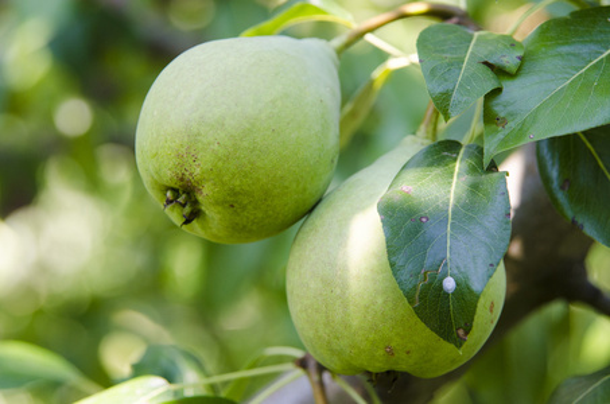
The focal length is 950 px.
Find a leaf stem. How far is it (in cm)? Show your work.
Location: (240, 375)
Endpoints: (173, 387), (294, 365)
Span in the image = sqrt((294 - 173)^2 + (387 - 365)^2) = 123 px
Actual span: about 4.6 cm
Distance from the camera = focal length * actual span / span in the image = 950 * 4.6 / 123 = 35.5 cm
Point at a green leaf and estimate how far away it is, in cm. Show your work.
Location: (445, 234)
Endpoints: (445, 340), (450, 140)
Span in the image = sqrt((450 - 445)^2 + (340 - 140)^2) = 200 px
Actual span: about 5.8 cm
Distance from the camera = focal length * actual span / span in the image = 950 * 5.8 / 200 = 27.6 cm
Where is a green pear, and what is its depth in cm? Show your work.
Location: (368, 287)
Endpoints: (325, 198), (419, 376)
Span in the image = sqrt((419 - 325)^2 + (376 - 198)^2) = 201 px
Actual span: about 6.2 cm
Distance from the camera = focal length * actual span / span in the image = 950 * 6.2 / 201 = 29.3 cm
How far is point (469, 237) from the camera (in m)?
0.272
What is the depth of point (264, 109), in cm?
29.6
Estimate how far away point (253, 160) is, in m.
0.295
